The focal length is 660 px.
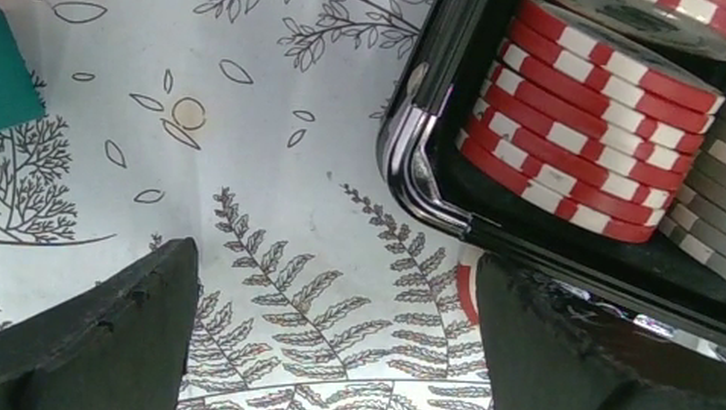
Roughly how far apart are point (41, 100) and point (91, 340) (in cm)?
7.5

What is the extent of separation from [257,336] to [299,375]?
0.015 metres

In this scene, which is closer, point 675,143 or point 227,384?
point 675,143

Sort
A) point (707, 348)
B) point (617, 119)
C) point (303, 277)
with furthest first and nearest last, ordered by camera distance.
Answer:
point (303, 277) → point (707, 348) → point (617, 119)

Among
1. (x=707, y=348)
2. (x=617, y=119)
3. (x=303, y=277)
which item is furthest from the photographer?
(x=303, y=277)

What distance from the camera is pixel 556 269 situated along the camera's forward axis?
0.401 feet

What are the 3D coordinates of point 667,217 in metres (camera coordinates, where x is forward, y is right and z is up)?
(0.127, 0.058, -0.002)

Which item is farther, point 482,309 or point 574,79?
point 482,309

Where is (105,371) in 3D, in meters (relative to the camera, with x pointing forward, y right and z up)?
(0.095, -0.038, -0.024)

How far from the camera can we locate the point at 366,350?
0.535 ft

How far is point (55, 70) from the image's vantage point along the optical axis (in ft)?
0.461

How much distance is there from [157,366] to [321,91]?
0.067 m

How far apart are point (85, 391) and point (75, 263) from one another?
7.2cm

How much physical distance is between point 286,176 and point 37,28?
0.064 metres

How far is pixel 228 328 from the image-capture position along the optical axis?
159 millimetres

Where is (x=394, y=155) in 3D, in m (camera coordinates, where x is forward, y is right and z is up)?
(0.116, 0.005, 0.009)

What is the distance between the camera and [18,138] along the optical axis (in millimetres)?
144

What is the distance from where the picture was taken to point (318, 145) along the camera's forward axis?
0.149m

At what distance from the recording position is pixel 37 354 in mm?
83

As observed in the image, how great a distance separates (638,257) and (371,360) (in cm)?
7.3

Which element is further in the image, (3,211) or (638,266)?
(3,211)

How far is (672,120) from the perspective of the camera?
10.5 centimetres

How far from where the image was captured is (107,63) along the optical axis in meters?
0.141
